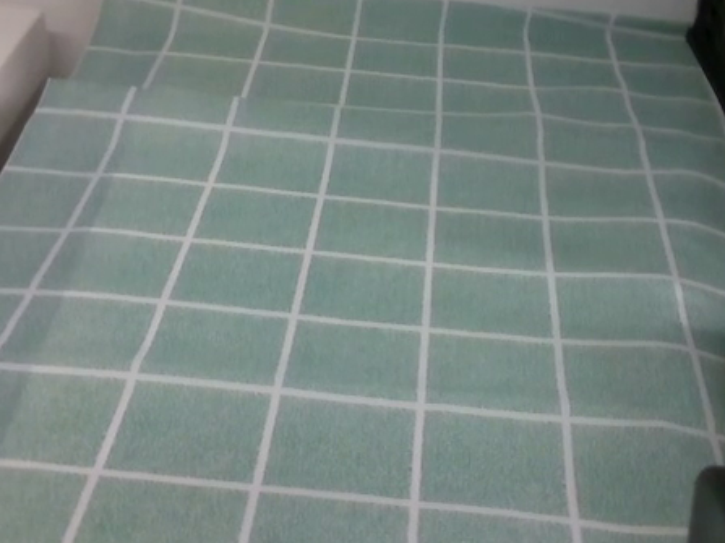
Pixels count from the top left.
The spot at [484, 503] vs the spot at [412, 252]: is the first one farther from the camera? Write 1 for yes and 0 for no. 0
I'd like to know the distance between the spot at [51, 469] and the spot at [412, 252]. 165mm
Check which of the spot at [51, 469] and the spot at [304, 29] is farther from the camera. the spot at [304, 29]
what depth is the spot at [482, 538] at 293mm
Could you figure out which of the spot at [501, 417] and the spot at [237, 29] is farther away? the spot at [237, 29]
